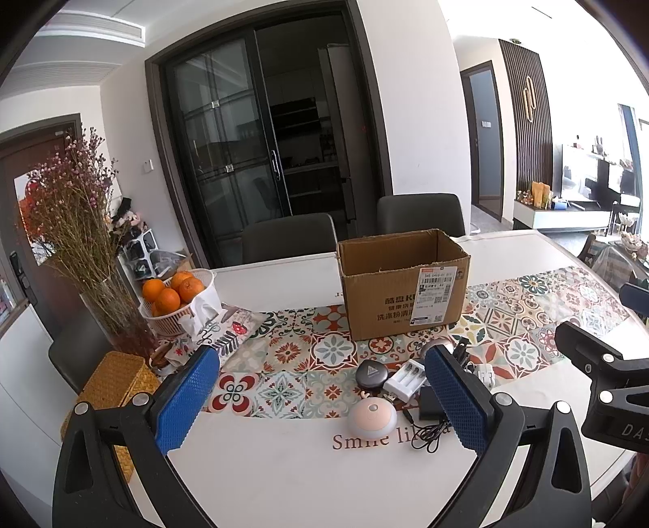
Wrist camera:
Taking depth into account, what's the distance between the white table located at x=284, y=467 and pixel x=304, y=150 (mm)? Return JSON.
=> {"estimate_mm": 3695}
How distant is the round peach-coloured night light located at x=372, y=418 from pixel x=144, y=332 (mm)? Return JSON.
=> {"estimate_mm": 547}
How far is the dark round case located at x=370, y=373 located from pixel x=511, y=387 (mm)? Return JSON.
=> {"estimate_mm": 257}
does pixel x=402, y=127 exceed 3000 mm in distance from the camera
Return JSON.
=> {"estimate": false}
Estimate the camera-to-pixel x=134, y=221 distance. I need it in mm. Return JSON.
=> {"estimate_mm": 1575}
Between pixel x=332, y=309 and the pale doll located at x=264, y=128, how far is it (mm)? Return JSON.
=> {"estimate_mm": null}
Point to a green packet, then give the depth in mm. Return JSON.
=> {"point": null, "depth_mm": null}
